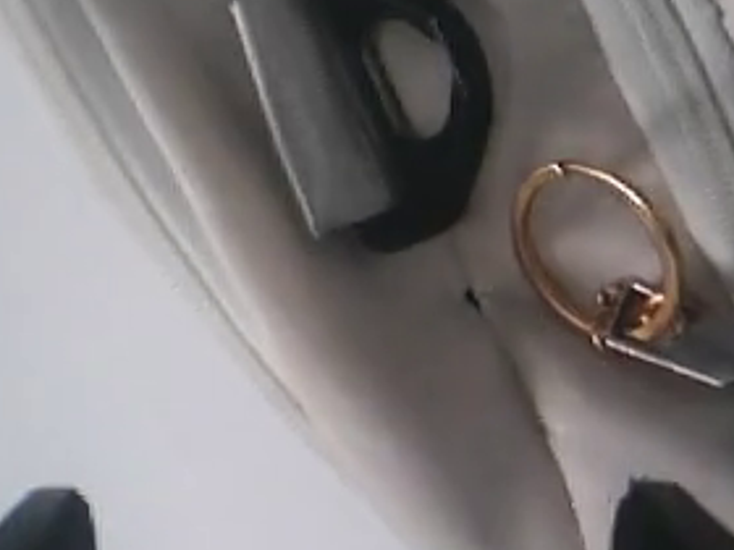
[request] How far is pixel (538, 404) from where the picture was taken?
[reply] Somewhere near 0.20 meters.
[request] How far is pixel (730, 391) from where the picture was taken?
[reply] Somewhere near 0.18 meters.
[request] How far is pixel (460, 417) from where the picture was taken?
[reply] Somewhere near 0.19 meters.
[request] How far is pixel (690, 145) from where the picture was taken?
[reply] Somewhere near 0.17 meters.
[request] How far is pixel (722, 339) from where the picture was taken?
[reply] Somewhere near 0.18 meters.
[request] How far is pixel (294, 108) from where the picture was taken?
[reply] Somewhere near 0.19 meters.
